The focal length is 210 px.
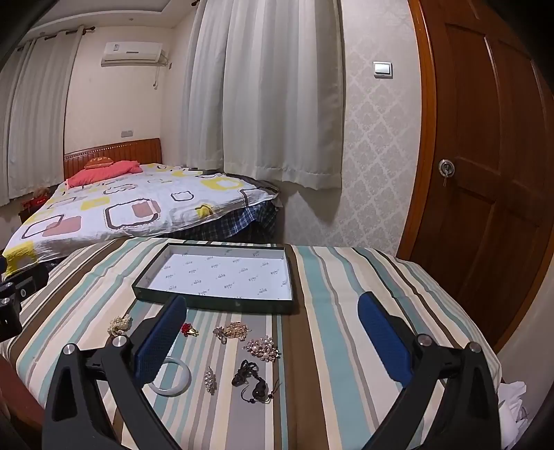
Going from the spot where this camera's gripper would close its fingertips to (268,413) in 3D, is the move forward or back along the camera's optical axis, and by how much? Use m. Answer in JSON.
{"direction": "forward", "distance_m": 0.074}

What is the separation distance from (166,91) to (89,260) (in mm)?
2698

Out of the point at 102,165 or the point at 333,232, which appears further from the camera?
the point at 102,165

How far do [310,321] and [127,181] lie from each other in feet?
5.581

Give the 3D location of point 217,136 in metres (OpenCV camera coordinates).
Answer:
(-0.380, -0.728, 1.372)

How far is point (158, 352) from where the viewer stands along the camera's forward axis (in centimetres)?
7.2

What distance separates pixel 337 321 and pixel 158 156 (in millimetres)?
2924

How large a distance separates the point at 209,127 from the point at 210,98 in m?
0.224

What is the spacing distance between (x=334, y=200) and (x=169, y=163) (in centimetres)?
225.4

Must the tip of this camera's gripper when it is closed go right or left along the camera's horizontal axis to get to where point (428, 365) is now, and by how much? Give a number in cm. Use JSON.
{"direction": "right", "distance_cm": 5.4}

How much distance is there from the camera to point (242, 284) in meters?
0.463

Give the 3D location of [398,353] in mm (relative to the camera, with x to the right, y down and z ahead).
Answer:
(51, 47, 65)

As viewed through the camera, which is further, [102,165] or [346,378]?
[102,165]

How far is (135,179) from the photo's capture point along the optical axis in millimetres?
1495

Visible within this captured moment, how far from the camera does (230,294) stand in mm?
429

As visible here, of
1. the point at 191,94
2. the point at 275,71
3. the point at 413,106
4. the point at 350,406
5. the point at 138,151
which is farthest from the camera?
the point at 138,151

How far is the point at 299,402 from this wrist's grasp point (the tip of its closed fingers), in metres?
0.210

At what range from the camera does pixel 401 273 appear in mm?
522

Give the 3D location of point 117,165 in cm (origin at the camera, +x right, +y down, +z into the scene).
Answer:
(-167.2, -79.0, 177.9)

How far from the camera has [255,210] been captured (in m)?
1.058

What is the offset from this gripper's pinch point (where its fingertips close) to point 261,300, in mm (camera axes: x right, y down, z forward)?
(-17, 75, 236)

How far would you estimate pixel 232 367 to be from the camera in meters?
0.270

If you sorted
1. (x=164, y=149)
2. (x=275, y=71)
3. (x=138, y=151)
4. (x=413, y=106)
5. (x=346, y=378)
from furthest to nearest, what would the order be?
1. (x=164, y=149)
2. (x=138, y=151)
3. (x=275, y=71)
4. (x=413, y=106)
5. (x=346, y=378)

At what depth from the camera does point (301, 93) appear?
0.811m

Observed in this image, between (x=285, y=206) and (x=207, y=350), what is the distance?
101.3cm

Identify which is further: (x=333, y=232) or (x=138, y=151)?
(x=138, y=151)

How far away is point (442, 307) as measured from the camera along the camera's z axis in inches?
14.76
